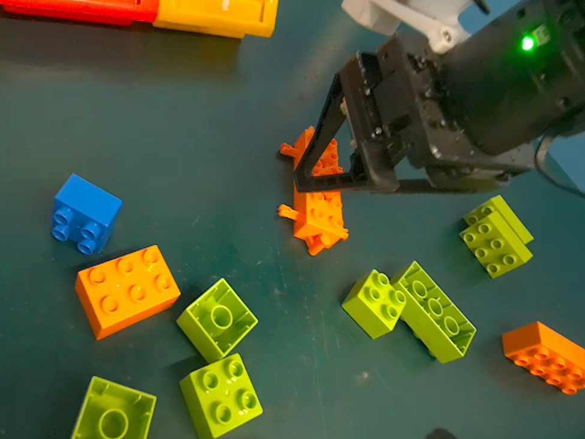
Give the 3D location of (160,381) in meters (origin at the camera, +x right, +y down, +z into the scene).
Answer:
(-0.072, 0.082, 0.207)

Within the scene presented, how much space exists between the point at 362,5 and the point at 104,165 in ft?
0.61

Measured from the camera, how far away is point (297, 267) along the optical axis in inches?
11.72

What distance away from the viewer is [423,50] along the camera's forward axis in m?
0.21

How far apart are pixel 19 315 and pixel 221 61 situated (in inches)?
10.68

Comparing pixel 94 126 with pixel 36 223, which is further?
pixel 94 126

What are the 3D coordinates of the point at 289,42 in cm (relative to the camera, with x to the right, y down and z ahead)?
(-0.8, -18.0, 44.5)

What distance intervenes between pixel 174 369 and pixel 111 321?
46 mm

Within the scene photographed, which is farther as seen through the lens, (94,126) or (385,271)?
(385,271)

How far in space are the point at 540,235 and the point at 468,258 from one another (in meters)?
0.15

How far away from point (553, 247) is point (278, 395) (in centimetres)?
40.4

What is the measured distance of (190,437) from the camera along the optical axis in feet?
0.67

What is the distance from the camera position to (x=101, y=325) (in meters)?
0.19

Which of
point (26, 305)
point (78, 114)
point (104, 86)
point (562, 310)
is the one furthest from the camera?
point (562, 310)

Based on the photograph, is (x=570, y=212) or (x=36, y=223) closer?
(x=36, y=223)

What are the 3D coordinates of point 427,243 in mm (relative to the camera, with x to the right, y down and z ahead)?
(115, 21, 394)

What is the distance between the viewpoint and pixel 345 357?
284 mm

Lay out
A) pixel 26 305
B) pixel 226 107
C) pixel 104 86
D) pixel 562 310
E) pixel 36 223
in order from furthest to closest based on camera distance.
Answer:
1. pixel 562 310
2. pixel 226 107
3. pixel 104 86
4. pixel 36 223
5. pixel 26 305

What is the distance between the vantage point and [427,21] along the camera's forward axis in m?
0.24

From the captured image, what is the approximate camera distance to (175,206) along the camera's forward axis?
26.4cm

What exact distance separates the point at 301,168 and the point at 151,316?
13.1 cm

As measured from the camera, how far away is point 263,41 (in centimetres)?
42.0

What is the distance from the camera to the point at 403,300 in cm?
30.8
